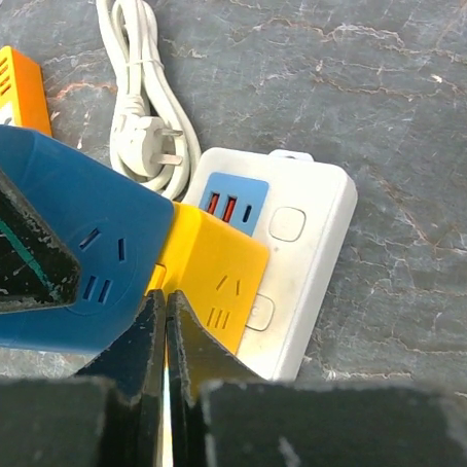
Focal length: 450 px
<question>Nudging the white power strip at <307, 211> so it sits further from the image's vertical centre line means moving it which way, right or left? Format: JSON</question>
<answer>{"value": "right"}</answer>
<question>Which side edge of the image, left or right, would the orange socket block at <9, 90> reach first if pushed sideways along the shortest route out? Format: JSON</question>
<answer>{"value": "left"}</answer>
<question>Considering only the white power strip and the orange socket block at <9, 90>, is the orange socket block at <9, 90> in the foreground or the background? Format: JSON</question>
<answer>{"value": "the background"}</answer>
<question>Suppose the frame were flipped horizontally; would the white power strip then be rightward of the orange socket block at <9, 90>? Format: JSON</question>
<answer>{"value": "no"}</answer>
